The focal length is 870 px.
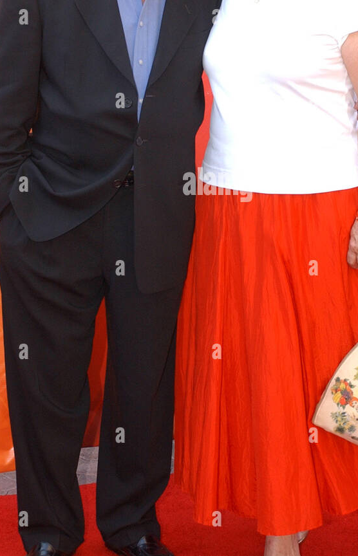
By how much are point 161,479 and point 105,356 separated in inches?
27.1

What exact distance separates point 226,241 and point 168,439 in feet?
1.78

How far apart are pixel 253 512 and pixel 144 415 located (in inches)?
13.6

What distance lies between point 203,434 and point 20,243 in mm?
620

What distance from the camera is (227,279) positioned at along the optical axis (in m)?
2.06

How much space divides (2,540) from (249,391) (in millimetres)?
813

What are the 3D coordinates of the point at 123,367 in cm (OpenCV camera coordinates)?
(-13, 21, 212)

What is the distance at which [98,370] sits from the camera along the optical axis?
284 cm

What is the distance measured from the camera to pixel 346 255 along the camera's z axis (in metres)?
1.98

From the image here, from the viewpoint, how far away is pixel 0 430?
2777mm

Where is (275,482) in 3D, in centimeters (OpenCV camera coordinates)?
(22, 46, 198)

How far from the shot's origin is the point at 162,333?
6.89 feet

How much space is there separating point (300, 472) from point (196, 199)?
2.24ft

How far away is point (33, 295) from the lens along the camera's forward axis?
203 cm

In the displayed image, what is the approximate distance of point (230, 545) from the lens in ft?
7.62

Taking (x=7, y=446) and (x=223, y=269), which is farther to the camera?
(x=7, y=446)

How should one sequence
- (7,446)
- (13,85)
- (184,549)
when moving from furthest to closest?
(7,446) > (184,549) > (13,85)

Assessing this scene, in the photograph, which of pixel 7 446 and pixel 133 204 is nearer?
pixel 133 204

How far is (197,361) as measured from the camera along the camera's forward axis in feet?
7.04

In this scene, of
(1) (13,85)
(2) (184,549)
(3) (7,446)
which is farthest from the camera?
(3) (7,446)

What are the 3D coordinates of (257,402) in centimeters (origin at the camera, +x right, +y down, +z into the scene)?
(18, 28, 200)

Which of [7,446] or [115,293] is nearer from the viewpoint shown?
[115,293]

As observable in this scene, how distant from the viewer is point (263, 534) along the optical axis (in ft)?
7.00
